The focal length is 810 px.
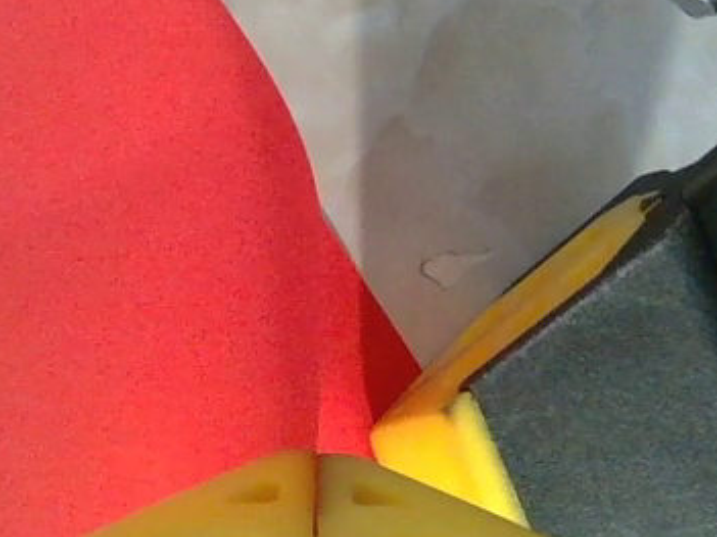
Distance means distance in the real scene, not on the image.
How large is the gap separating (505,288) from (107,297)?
0.255 ft

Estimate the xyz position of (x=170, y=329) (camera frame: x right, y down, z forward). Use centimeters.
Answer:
(-3.1, 1.0, 13.4)

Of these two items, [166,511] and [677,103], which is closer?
[166,511]

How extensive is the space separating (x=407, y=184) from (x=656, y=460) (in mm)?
69

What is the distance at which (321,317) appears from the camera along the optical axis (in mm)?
145

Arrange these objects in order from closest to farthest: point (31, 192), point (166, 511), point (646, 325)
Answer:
point (166, 511)
point (646, 325)
point (31, 192)

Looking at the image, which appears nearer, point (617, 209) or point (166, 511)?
point (166, 511)

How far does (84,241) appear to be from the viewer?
129 mm

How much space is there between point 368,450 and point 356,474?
0.062 m

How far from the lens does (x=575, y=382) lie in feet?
0.352

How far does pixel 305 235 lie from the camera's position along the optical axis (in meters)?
0.145

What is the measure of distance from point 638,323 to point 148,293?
0.076m

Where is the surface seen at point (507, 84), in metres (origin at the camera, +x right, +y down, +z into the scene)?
(0.031, -0.038, 0.165)

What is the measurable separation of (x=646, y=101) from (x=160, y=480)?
5.11 inches

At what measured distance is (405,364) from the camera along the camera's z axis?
15.1 cm

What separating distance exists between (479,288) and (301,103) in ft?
0.165

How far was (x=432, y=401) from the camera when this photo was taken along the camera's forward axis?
0.124 meters

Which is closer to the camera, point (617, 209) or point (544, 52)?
point (617, 209)

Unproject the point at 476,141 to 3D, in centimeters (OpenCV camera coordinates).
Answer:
(2.4, -2.6, 16.2)

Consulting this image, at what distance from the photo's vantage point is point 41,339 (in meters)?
0.126

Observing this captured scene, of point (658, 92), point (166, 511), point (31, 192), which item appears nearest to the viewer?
point (166, 511)

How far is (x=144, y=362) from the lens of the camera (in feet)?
0.434

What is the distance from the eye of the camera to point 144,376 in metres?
0.132
